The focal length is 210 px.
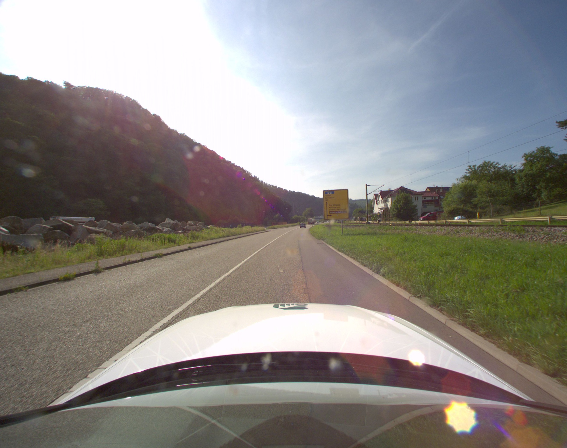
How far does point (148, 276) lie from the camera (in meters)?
6.39

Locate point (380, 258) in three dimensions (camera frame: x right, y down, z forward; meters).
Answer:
(3.20, 1.20, 7.26)

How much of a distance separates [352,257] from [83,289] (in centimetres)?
844

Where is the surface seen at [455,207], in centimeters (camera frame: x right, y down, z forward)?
(2891, -254, 3656)

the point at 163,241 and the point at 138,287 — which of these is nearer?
the point at 138,287

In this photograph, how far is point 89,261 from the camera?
8.15 m

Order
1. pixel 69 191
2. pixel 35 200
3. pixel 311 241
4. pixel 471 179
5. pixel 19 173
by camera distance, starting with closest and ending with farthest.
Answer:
pixel 311 241, pixel 471 179, pixel 19 173, pixel 35 200, pixel 69 191

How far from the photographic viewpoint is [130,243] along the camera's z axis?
11378mm

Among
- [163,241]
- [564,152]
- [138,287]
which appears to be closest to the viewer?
[138,287]

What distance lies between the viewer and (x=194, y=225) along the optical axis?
1008 inches

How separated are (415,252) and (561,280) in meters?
3.40

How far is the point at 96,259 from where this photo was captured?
334 inches

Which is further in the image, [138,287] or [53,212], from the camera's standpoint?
[53,212]

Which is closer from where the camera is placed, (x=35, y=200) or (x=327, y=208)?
(x=327, y=208)

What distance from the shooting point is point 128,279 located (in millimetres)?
6019

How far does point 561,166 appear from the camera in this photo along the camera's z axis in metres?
33.4

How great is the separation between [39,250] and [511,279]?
14.2 meters

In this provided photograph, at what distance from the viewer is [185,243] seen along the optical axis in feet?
50.8

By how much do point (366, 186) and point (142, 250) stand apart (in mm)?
37317

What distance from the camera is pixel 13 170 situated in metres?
55.3

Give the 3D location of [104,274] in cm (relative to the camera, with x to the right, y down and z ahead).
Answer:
(-577, 160, 667)

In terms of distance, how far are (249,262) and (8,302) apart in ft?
19.2

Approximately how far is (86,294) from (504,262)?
32.1 feet
